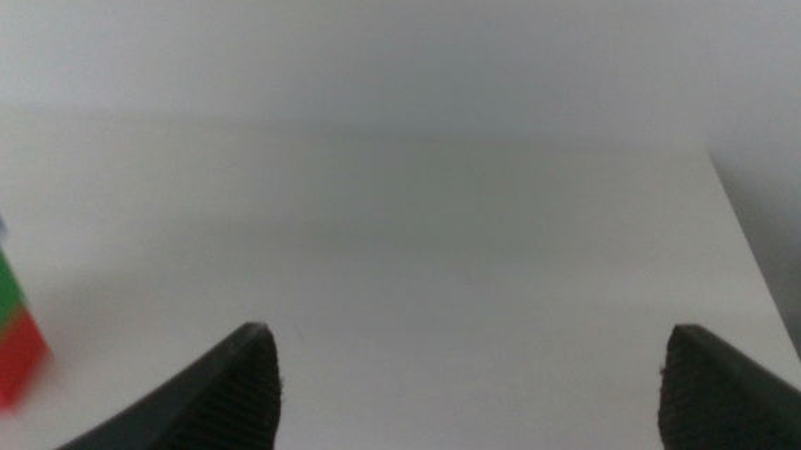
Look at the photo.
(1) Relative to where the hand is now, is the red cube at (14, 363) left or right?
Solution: Left, judging by the image.
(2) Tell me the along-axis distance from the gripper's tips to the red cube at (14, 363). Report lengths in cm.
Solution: 22.9 centimetres along the approach axis.
